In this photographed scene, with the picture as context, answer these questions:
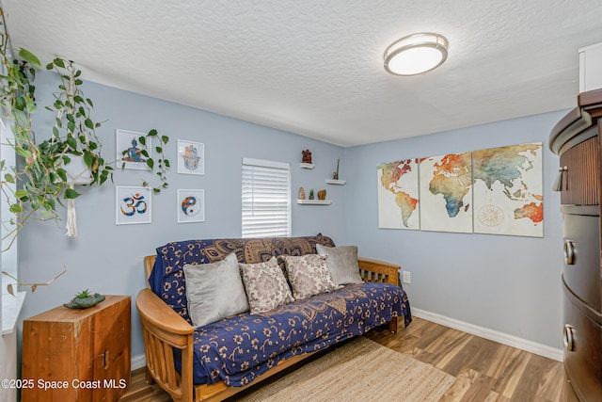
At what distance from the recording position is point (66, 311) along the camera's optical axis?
1.73 meters

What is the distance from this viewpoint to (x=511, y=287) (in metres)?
2.79

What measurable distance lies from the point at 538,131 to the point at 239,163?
116 inches

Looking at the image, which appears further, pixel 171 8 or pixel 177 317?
pixel 177 317

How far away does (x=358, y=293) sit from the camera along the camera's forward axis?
2.68 metres

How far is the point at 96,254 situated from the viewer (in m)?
2.10

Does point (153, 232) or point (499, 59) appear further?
point (153, 232)

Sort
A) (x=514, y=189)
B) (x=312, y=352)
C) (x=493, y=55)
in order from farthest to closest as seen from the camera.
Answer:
(x=514, y=189) > (x=312, y=352) > (x=493, y=55)

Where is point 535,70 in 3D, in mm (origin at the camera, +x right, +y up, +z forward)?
(1552, 865, 1847)

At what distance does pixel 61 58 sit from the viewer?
1.77m

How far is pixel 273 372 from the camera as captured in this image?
205 cm

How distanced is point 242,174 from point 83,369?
1988 mm

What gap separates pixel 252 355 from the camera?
1.84m

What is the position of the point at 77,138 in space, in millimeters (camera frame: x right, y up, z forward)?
(-1598, 444, 1998)

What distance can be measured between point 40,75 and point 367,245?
12.2ft

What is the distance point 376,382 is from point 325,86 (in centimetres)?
230

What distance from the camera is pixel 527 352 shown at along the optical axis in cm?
264

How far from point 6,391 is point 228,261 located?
1.37m

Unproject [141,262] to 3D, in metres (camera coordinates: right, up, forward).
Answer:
(-1.33, -0.51, 2.32)

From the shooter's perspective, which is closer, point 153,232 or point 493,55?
point 493,55

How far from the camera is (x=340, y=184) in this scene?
4.11m

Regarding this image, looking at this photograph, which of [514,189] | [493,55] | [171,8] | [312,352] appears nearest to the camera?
[171,8]

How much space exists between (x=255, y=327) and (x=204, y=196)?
1.35 m
